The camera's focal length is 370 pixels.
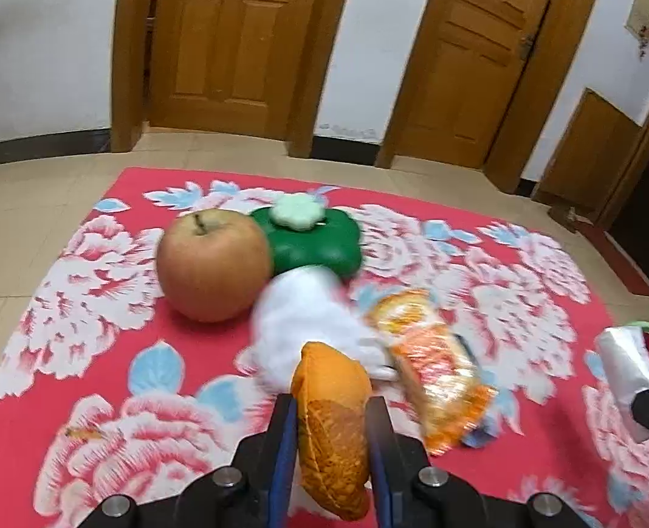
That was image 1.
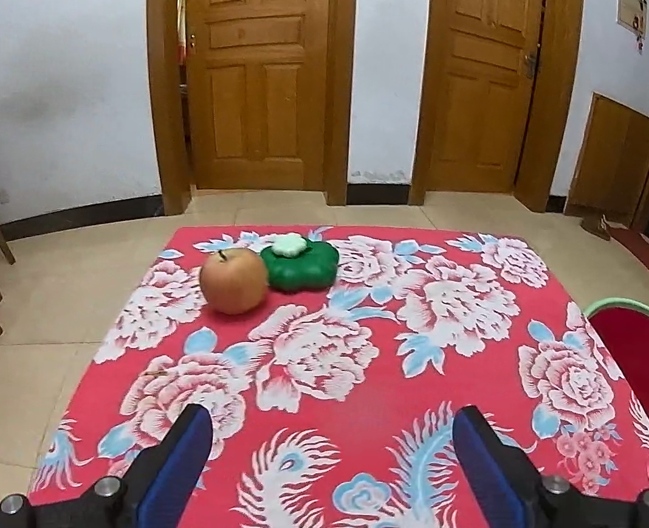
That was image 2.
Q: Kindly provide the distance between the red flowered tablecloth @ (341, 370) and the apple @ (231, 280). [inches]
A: About 5.2 inches
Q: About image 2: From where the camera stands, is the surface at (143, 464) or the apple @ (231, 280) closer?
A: The surface at (143, 464)
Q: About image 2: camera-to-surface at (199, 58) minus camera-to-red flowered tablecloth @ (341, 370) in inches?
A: About 58.5 inches
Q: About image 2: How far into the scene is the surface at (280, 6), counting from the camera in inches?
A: About 64.4 inches
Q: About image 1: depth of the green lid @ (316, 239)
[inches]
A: About 10.7 inches
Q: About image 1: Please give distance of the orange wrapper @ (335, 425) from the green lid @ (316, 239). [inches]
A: About 7.2 inches
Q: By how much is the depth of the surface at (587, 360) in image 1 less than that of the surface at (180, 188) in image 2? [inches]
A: 65.5 inches
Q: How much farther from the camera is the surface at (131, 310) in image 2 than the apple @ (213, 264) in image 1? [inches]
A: 7.4 inches
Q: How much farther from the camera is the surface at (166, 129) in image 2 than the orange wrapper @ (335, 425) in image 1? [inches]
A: 62.8 inches
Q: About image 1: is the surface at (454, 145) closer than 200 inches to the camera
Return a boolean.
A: True
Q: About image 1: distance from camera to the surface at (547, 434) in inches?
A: About 8.0 inches
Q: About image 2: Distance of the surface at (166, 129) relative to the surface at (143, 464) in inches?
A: About 76.3 inches
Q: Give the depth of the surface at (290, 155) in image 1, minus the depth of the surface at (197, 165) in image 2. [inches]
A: -12.5 inches
